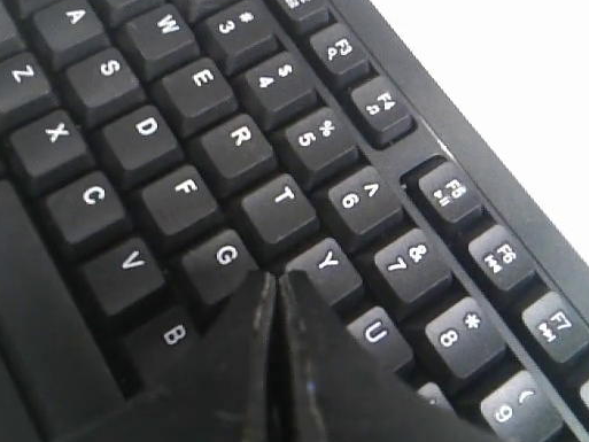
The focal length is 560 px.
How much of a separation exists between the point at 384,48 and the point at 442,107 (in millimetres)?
22

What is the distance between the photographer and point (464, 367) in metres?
0.127

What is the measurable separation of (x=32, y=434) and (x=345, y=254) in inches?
3.02

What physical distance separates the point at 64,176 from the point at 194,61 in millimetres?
43

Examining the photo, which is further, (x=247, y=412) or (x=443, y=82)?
(x=443, y=82)

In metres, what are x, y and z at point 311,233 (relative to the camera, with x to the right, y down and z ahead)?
(0.004, 0.003, 0.136)

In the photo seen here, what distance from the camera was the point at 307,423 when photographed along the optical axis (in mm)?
65

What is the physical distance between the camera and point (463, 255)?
136mm

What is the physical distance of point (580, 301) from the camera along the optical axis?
137 millimetres

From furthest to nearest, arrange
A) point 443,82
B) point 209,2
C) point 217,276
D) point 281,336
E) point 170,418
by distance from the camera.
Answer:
point 443,82, point 209,2, point 217,276, point 281,336, point 170,418

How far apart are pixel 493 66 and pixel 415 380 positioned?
0.107 m

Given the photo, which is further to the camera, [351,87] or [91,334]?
[351,87]

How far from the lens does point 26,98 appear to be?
5.32 inches

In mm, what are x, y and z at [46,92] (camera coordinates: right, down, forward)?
(-61, -32, 136)

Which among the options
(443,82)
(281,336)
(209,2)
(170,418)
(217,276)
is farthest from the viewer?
(443,82)

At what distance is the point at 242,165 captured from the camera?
5.35 inches

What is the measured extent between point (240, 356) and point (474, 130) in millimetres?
97

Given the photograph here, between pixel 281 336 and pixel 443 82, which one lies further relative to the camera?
pixel 443 82

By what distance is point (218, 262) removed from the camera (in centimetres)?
12.9

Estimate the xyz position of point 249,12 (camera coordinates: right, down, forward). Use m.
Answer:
(-0.012, -0.056, 0.149)

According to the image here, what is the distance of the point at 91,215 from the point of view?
12.9cm

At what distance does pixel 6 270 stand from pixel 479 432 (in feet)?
0.340

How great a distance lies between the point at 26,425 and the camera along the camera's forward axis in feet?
0.387
